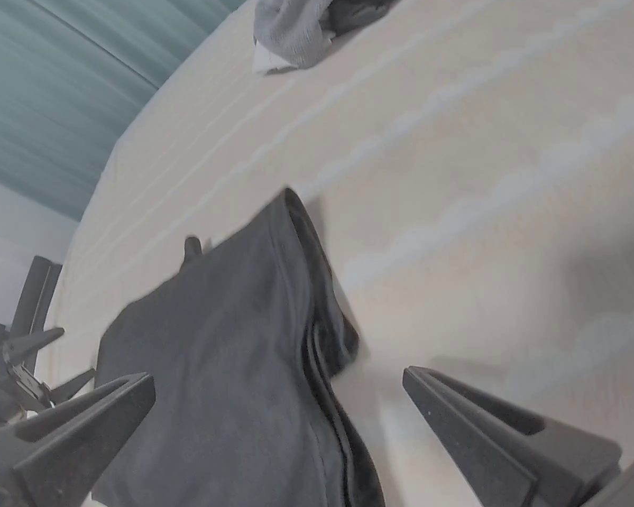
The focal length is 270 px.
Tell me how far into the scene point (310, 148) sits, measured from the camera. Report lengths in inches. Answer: 8.0 inches.
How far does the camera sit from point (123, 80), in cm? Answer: 111.3 centimetres.
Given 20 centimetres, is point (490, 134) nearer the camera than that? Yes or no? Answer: Yes.
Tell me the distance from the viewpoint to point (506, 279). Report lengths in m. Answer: 0.105 metres.
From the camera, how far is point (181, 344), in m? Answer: 0.178 metres.
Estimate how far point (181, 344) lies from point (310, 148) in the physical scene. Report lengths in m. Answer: 0.176 metres.
